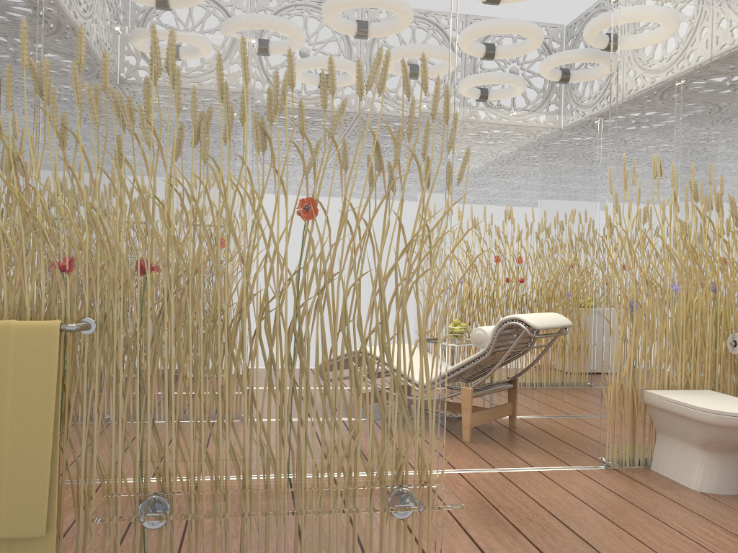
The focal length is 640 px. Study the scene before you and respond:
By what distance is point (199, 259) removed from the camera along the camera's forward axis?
187cm

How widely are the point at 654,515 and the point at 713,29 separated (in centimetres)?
264

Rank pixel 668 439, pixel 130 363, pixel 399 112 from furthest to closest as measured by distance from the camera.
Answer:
pixel 668 439 → pixel 399 112 → pixel 130 363

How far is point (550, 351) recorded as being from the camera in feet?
20.0

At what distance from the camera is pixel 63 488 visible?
1801 millimetres

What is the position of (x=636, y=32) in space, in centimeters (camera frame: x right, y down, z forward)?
(146, -133, 349)

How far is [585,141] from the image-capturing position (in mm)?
6138

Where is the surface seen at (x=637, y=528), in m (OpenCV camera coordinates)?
(1.11, 1.04, 2.64)

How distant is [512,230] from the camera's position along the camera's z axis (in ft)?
19.7

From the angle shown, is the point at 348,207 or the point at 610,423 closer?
the point at 348,207

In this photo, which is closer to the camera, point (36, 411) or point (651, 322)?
point (36, 411)

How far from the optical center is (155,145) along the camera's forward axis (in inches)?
72.5

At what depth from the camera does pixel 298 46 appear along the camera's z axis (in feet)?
6.28

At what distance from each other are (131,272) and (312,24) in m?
0.91

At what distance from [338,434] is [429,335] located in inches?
16.3

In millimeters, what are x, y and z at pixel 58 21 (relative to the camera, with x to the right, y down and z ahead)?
(-872, -717, 1793)

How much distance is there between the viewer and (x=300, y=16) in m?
1.91

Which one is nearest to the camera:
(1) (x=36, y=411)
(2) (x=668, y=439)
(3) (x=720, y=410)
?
(1) (x=36, y=411)

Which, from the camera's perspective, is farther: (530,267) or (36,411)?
(530,267)

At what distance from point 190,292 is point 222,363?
23 cm

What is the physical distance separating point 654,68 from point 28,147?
3145 millimetres

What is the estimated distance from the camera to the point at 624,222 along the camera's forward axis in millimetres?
3477

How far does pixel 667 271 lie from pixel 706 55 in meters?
1.22
